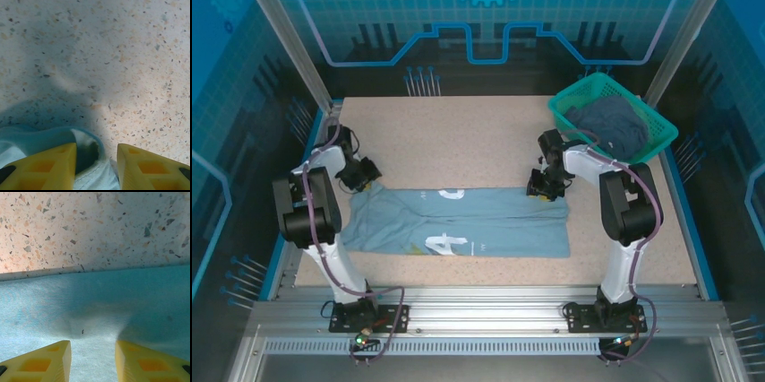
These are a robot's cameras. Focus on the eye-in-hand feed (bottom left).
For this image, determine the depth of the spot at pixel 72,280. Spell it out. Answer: Nine centimetres
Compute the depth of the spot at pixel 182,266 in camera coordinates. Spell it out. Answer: Seven centimetres
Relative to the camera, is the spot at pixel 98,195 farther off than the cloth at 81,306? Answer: No
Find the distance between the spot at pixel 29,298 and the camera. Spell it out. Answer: Ten centimetres
